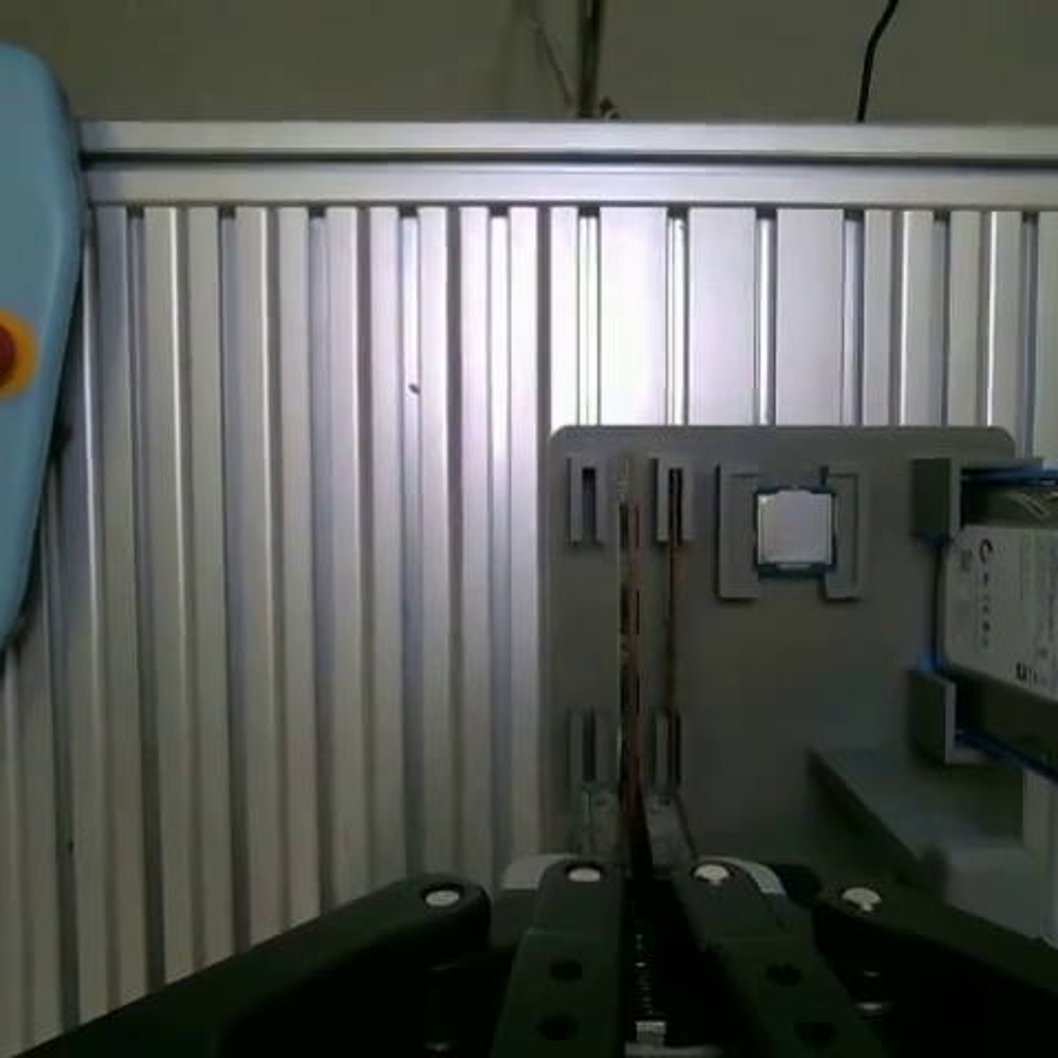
Q1. Quick check: width of the square silver processor chip at (792, 516), in centimeters? No need to be exact.
A1. 3 centimetres

